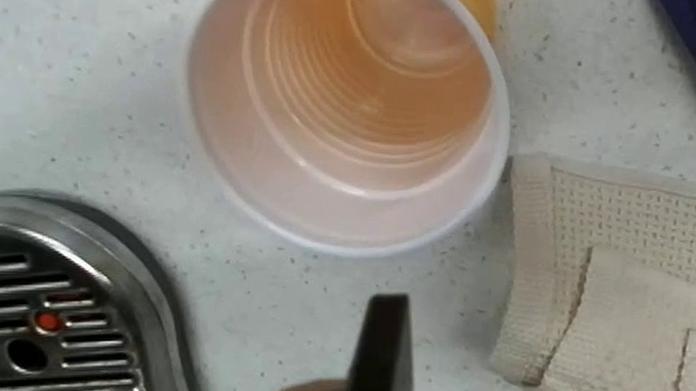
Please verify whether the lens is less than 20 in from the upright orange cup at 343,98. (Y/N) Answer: Y.
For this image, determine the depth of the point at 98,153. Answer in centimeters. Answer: The camera is 41.8 cm from the point at 98,153.
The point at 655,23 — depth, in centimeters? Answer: Around 32.1 cm.
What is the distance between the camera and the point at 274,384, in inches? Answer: Depth: 17.7 in.
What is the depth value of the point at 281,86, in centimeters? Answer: 29.2 cm.
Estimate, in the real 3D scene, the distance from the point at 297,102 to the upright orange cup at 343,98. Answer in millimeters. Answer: My estimate is 27 mm.
